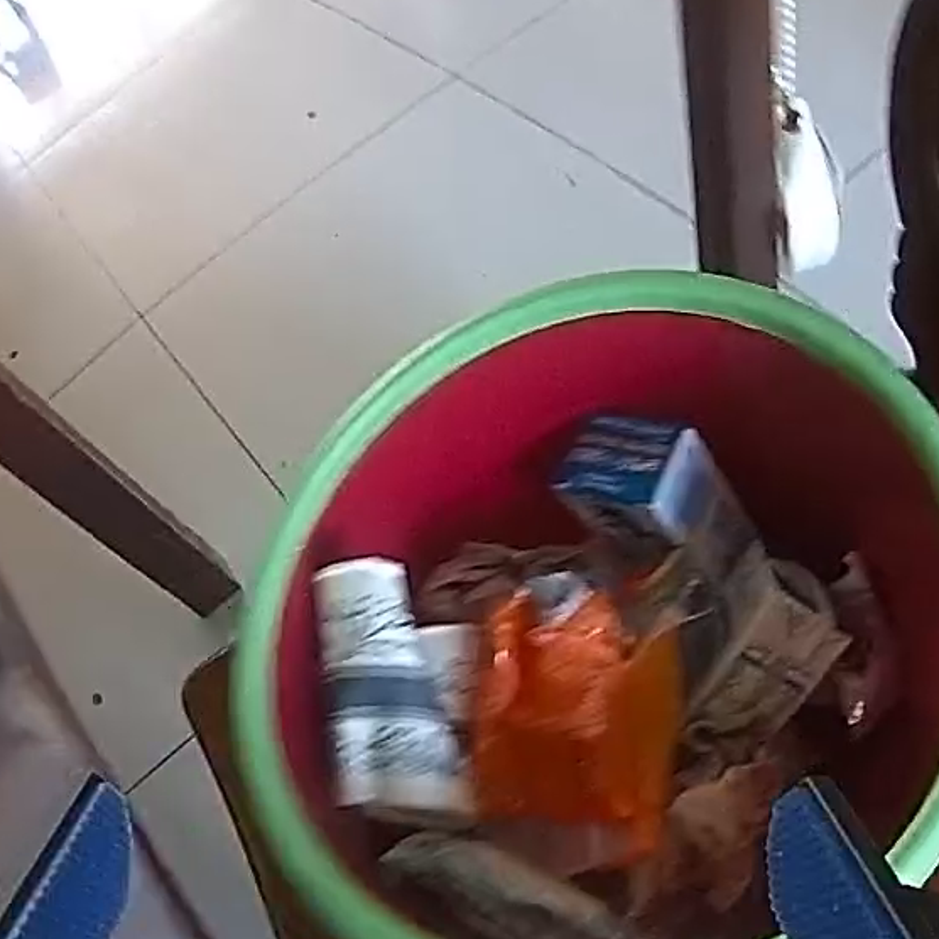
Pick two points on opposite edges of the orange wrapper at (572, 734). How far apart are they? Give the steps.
Real span ≈ 8.2 cm
Opposite edges: (560, 821), (594, 591)
Span in pixels = √((594 - 560)² + (821 - 591)²) = 232 px
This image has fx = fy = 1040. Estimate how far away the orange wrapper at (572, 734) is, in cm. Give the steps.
Depth = focal length × real span / span in pixels = 1040 × 8.2 / 232 = 36.8 cm
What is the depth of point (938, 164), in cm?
35.4
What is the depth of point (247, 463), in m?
1.27
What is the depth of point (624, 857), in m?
0.34
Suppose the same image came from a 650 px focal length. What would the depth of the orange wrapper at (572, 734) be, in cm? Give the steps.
Depth = focal length × real span / span in pixels = 650 × 8.2 / 232 = 23.0 cm
